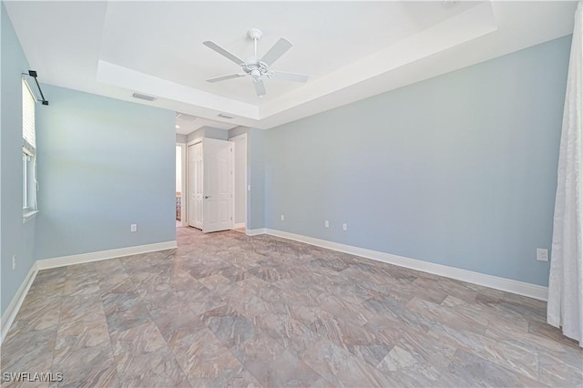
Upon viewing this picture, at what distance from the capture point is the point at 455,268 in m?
3.05

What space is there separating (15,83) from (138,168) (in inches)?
79.1

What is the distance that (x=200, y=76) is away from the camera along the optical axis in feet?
12.2

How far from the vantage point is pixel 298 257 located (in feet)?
13.1

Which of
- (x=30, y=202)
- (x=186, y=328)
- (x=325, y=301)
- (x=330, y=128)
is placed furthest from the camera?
(x=330, y=128)

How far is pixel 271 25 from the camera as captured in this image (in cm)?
257

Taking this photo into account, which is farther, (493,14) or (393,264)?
(393,264)

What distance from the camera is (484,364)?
159cm

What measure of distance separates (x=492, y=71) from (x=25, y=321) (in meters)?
5.24

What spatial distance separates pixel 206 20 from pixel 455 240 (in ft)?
12.5

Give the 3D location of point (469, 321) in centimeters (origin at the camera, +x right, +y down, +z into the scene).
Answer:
(153, 110, 209)

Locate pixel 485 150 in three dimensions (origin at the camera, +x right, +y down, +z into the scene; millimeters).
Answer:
(2257, -502, 2816)

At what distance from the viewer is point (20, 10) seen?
6.57ft

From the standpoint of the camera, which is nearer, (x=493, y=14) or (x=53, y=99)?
(x=493, y=14)

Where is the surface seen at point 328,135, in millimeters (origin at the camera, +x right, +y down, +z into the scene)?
(697, -1109, 4582)

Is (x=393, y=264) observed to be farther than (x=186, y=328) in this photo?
Yes

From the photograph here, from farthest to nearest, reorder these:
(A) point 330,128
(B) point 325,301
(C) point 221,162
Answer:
(C) point 221,162 → (A) point 330,128 → (B) point 325,301

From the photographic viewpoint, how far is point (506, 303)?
2.39 m

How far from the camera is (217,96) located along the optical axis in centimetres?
447

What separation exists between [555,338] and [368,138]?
2.99 metres

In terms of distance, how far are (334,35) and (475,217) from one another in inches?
106

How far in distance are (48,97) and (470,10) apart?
526 centimetres

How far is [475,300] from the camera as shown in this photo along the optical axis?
2.47 meters
